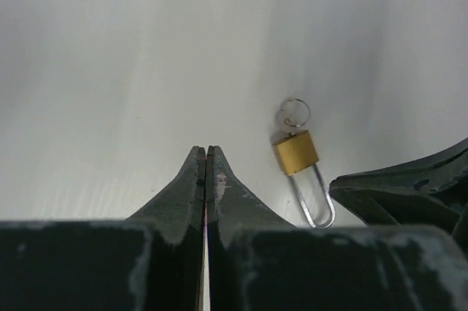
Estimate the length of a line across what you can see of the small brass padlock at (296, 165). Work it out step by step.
Actual span ≈ 3.0 cm
Edge pixels: (281, 169), (318, 160)
Apparent span = sqrt((318 - 281)^2 + (169 - 160)^2) = 38 px
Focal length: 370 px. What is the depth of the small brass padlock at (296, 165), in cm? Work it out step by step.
Depth = focal length * actual span / apparent span = 370 * 3.0 / 38 = 29.2 cm
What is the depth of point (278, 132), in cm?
28.8
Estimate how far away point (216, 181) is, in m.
0.107
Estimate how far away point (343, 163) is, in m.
0.304
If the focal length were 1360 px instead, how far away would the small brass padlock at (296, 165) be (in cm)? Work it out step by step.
Depth = focal length * actual span / apparent span = 1360 * 3.0 / 38 = 107.4 cm
